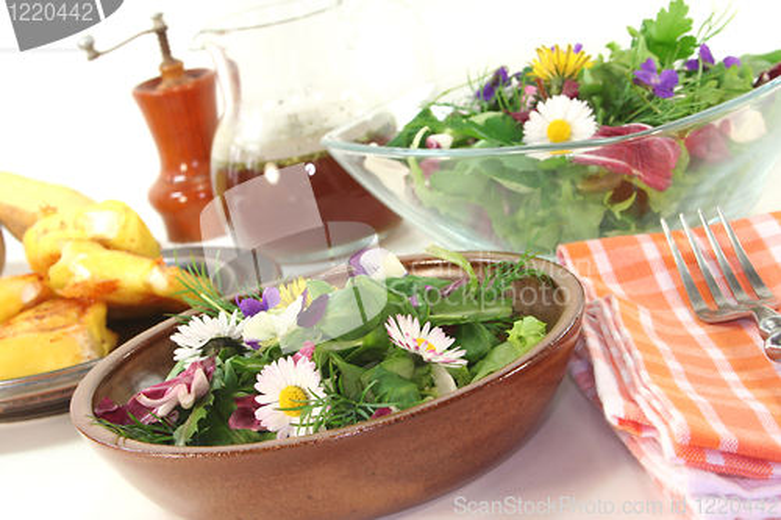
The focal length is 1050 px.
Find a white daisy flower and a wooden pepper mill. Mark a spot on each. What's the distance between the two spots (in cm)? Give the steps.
White daisy flower: at (424, 341), depth ~ 34.6 cm
Wooden pepper mill: at (178, 139), depth ~ 70.4 cm
Gap across the image ~ 18.6 cm
Depth gap = 70.4 - 34.6 = 35.8 cm
Total distance = sqrt(gap across the image**2 + depth gap**2) = sqrt(18.6**2 + 35.8**2) = 40.3 cm
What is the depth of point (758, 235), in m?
0.439
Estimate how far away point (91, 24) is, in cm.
95.5
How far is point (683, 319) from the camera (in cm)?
40.2
